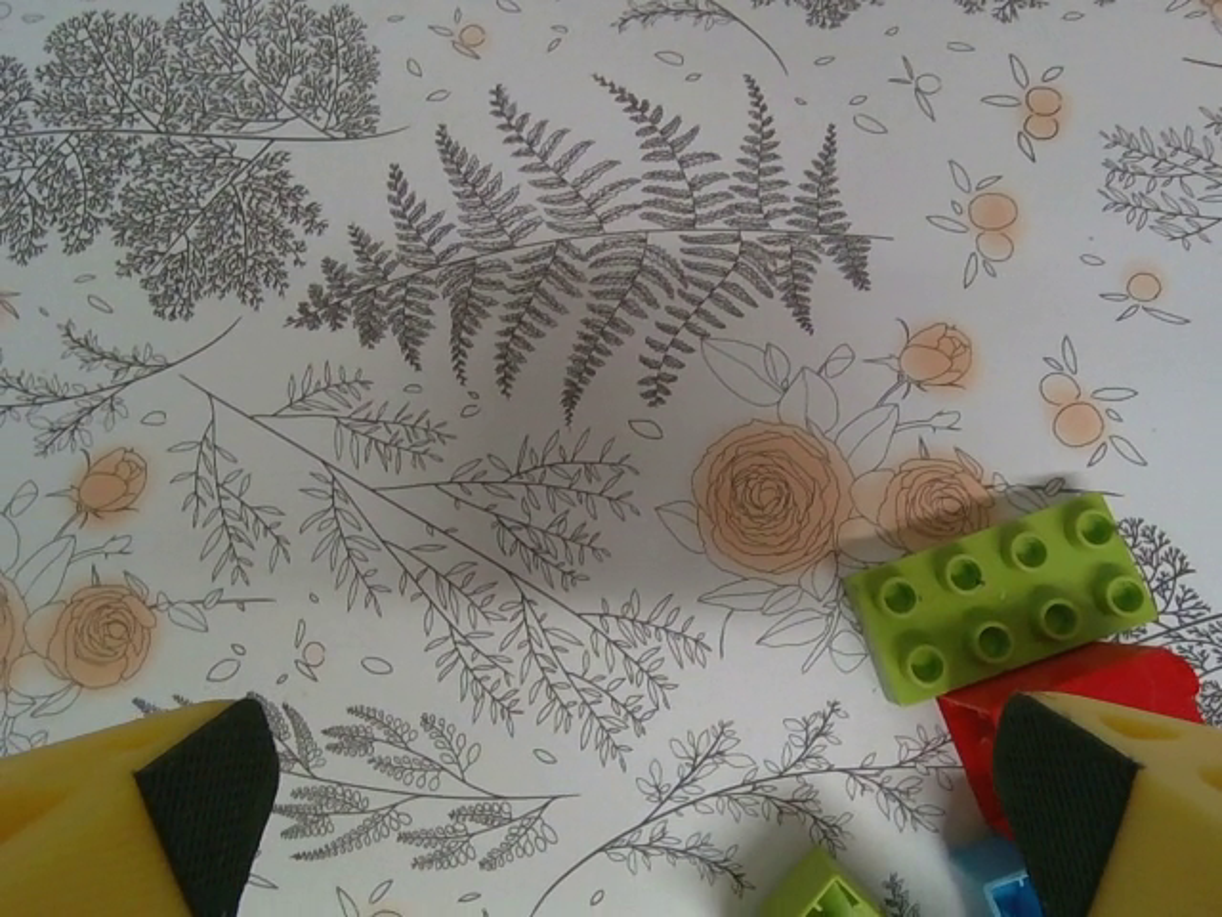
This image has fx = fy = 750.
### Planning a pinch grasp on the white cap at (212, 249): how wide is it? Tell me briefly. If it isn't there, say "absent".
absent

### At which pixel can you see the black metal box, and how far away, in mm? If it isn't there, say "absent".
absent

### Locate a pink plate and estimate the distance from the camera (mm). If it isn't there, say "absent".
absent

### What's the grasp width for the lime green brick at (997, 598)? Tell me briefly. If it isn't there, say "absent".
In reality, the lime green brick at (997, 598) is 31 mm wide.

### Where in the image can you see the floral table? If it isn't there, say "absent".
(480, 287)

